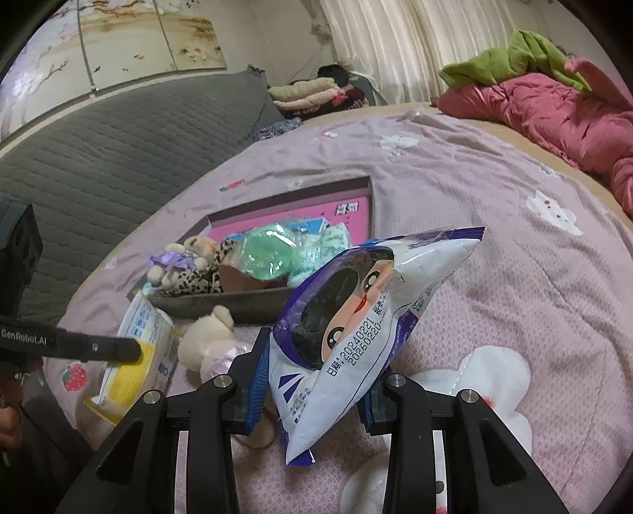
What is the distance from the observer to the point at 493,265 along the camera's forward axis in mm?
167

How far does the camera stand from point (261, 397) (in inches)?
3.19

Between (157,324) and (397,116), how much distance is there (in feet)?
3.16

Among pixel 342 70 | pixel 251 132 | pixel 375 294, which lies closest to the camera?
pixel 375 294

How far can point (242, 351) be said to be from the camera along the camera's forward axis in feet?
0.49

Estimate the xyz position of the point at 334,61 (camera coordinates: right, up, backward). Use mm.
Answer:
(243, 2280, -1921)

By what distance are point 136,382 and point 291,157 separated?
61.4 cm

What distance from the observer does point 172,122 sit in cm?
78.5

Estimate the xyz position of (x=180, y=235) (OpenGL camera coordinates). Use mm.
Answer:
(-270, 73, -446)

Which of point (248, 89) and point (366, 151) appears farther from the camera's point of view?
point (248, 89)

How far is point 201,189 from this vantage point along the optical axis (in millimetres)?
672

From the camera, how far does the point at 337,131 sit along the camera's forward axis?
2.415 ft

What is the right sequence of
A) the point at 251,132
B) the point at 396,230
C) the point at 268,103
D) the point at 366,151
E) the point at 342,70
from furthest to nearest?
the point at 342,70, the point at 268,103, the point at 251,132, the point at 366,151, the point at 396,230

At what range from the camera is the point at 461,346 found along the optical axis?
0.13 m

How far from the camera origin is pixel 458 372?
11.7cm

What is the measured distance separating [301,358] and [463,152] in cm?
48.8

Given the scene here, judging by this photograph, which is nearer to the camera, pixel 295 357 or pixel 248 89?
pixel 295 357

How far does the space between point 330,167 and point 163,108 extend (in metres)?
0.90

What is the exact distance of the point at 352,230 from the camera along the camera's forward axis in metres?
0.27

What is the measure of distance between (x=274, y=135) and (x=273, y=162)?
807 millimetres

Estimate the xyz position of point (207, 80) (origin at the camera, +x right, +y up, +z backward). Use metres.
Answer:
(-0.584, 1.065, -0.960)

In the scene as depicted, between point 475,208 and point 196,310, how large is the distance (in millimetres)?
317

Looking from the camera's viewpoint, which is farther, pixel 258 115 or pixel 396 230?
pixel 258 115
